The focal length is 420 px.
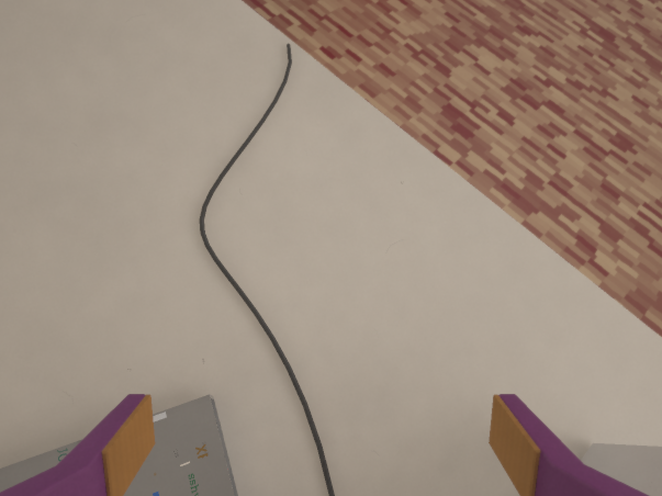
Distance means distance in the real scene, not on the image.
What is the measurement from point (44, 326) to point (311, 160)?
0.637 feet

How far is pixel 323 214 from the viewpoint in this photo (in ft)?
0.929

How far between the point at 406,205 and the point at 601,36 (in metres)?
1.732

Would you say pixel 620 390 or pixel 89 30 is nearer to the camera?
pixel 620 390

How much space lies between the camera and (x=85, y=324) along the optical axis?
0.785 ft

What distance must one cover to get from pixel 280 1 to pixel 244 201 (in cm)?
142.3

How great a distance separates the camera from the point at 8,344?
0.231m

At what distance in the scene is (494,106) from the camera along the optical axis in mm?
1349

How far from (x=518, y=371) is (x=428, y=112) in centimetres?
118.7

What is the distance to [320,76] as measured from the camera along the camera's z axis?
0.332 meters

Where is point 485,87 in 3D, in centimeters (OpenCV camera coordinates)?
(51.1, -53.1, 138.0)

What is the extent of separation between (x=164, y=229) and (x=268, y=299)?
8.2 centimetres

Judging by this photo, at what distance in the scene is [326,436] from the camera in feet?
0.750

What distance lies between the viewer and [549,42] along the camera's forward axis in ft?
4.919

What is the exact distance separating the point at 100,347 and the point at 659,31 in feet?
6.953

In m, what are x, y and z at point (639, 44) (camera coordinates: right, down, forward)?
(1.139, -0.752, 1.545)

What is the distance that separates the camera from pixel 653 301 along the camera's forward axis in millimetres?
1128

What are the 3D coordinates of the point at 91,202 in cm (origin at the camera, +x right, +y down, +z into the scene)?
(-15.5, -3.0, 27.0)

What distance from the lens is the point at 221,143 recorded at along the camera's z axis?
0.298 m
